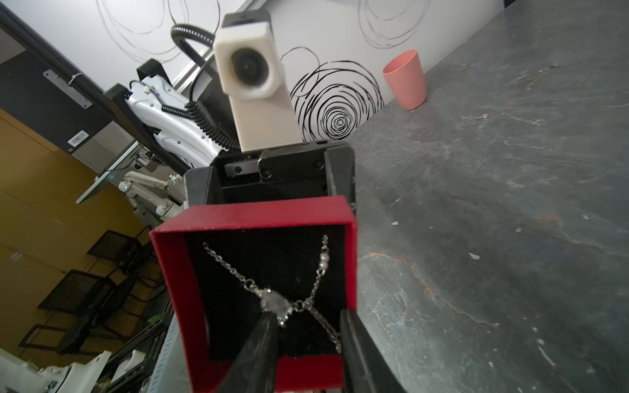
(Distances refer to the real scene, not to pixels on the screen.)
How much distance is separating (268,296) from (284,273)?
0.014 metres

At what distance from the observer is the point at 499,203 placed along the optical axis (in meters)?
0.283

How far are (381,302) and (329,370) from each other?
217mm

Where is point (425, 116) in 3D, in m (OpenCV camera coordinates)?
(0.261, -0.164, 0.488)

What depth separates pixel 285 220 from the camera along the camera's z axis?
8.5 cm

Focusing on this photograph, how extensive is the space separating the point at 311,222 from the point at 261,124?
108 mm

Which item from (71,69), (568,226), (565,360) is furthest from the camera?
(71,69)

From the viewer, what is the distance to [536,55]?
39.8 cm

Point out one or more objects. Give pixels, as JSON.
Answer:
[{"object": "necklace", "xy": [274, 305]}]

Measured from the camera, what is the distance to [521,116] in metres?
0.340

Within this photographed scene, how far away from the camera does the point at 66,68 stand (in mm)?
535

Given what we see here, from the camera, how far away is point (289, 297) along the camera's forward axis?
0.357 feet

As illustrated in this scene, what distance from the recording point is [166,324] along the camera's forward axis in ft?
2.015

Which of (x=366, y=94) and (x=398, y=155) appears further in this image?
(x=366, y=94)

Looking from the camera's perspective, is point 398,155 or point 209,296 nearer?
point 209,296

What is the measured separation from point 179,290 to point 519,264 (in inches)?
12.42

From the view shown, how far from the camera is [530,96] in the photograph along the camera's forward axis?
1.160ft

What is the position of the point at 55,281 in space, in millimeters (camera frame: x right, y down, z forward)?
(-2748, 871, 2382)
